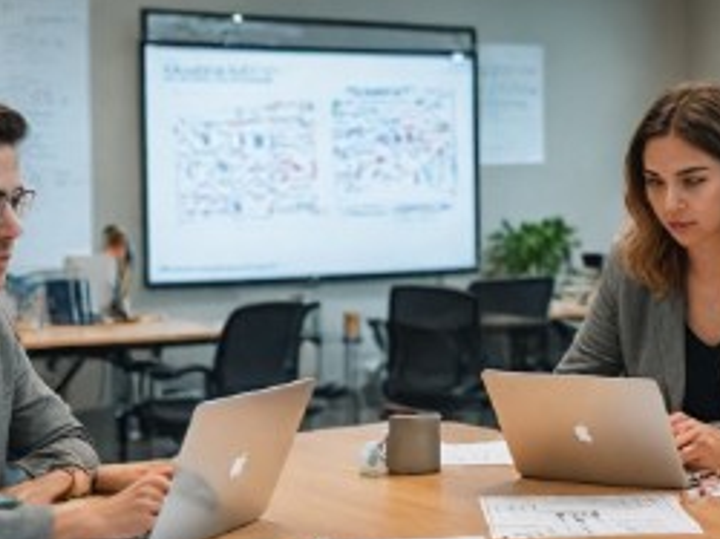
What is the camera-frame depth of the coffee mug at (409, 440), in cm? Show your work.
Opposite edges: (412, 413), (412, 476)
Physical size across the line of sight ≈ 10.7 cm
Apparent size = 476 - 413 = 63 px
Focal length ≈ 1650 px
Distance = focal length · physical size / apparent size = 1650 · 10.7 / 63 = 280.2 cm
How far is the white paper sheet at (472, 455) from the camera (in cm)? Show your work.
Opposite edges: (440, 454), (510, 453)
Physical size across the line of sight ≈ 12.6 cm
Apparent size = √((510 - 440)² + (454 - 453)²) = 70 px
Distance = focal length · physical size / apparent size = 1650 · 12.6 / 70 = 297.0 cm
